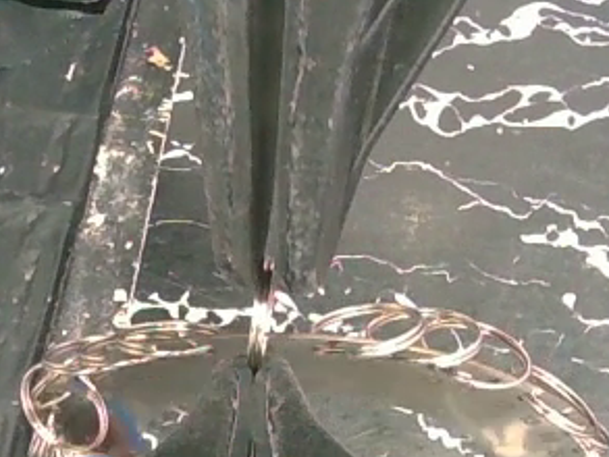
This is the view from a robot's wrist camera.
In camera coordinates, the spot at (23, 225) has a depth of 37.5cm.
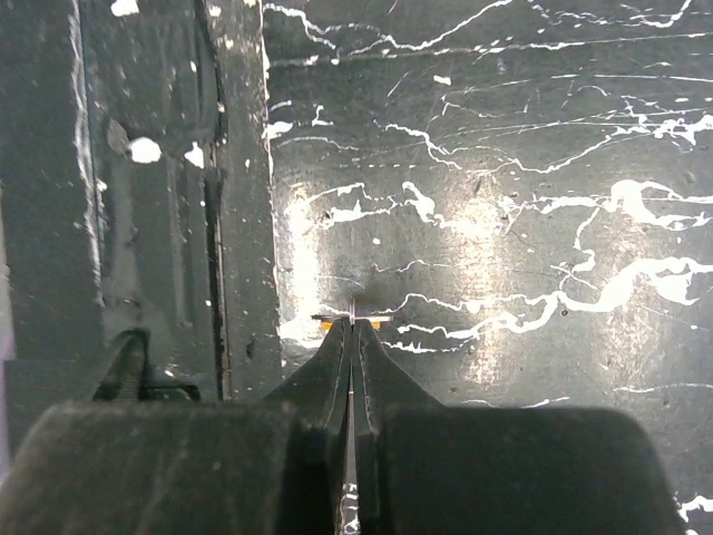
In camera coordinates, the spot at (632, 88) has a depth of 20.9cm.
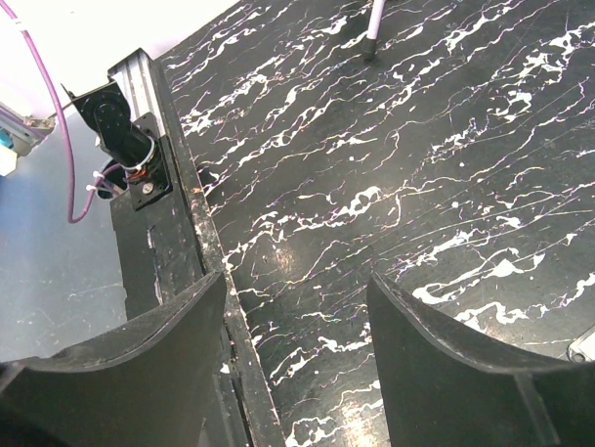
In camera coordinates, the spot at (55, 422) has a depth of 5.2cm.
